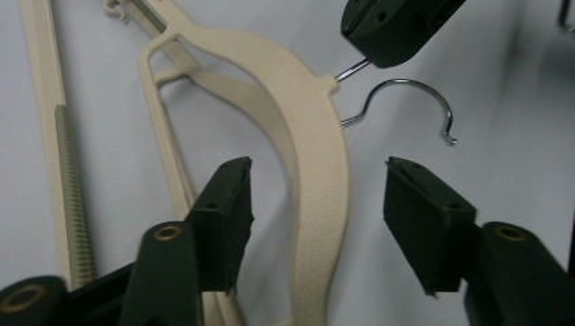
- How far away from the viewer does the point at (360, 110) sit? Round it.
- 0.16 metres.
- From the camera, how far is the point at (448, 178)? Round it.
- 0.14 metres.
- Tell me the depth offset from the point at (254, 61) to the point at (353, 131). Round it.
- 0.04 metres.
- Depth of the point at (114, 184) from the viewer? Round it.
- 0.14 metres.
